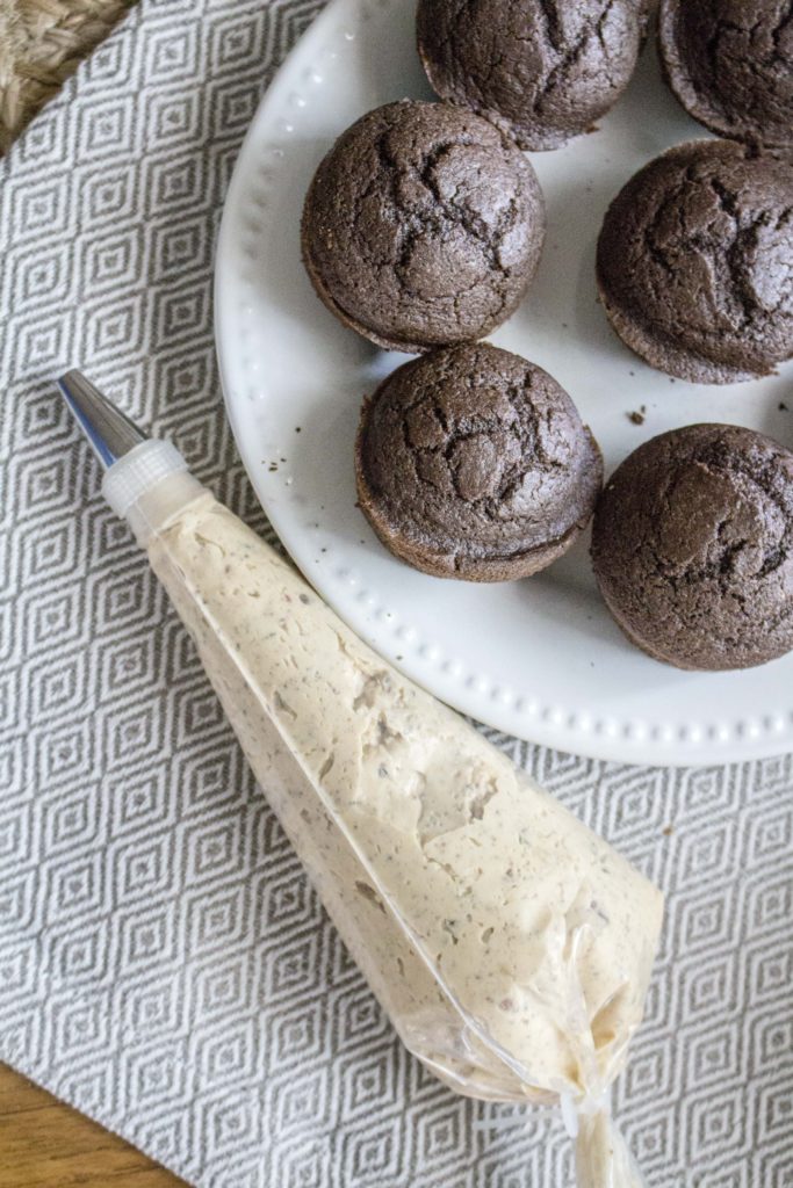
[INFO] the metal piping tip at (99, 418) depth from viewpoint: 45 cm
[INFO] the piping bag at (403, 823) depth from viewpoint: 43 cm
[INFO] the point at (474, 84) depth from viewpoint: 44 cm
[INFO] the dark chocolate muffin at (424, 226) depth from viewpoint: 42 cm
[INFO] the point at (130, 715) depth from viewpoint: 47 cm
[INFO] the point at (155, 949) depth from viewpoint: 47 cm
